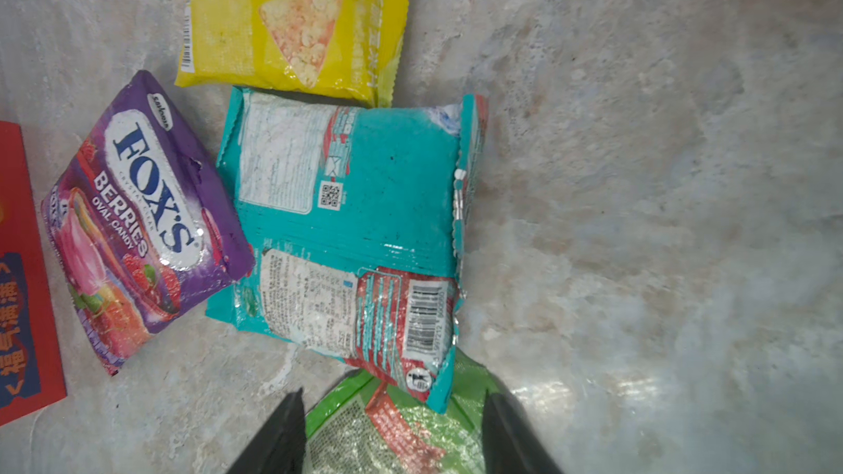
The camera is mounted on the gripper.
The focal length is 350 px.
Input: I'm the arm. In my wrist camera, how far is the green packet above or below where I'm pointing?
Output: down by 9.8 cm
Input: How deep is the green packet relative to the fingertips, in the gripper's pointing direction?
Output: 4.8 cm
Input: By how much, and which way, is the green packet off to the side of the gripper?
Output: right by 0.3 cm
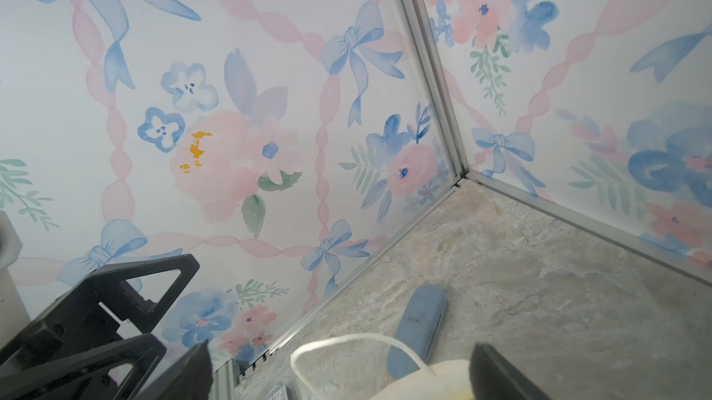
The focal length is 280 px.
Input: How deep is the blue oblong case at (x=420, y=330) relative to the fingertips, in the gripper's pointing direction?
Output: 25.0 cm
Input: By how much, and which way, is the blue oblong case off to the side of the gripper?
Output: right by 13.2 cm
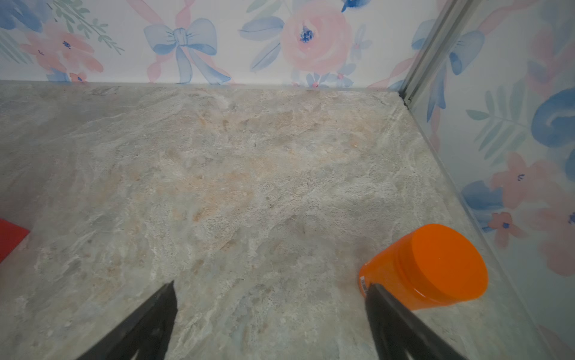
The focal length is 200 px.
Input: How deep is the orange-capped bottle at (x=426, y=265) relative to the fingertips, in the gripper's pointing direction?
Output: 4.1 cm
Input: By how much, and which way, is the orange-capped bottle at (x=426, y=265) off to the side of the gripper?
Output: right by 11.3 cm
